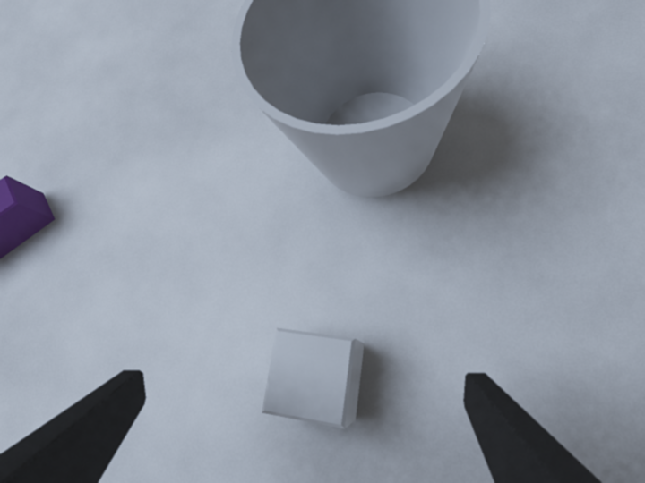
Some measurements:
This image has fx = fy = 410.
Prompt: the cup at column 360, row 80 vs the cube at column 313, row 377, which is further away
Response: the cup

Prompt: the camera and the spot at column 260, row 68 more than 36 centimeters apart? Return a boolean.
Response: false

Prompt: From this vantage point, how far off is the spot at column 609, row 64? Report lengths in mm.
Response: 189 millimeters

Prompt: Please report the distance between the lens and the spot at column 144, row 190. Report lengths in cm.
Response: 22.1 centimeters

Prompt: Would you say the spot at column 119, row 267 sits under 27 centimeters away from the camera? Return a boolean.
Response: true

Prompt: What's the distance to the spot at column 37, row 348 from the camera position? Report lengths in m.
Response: 0.206 meters

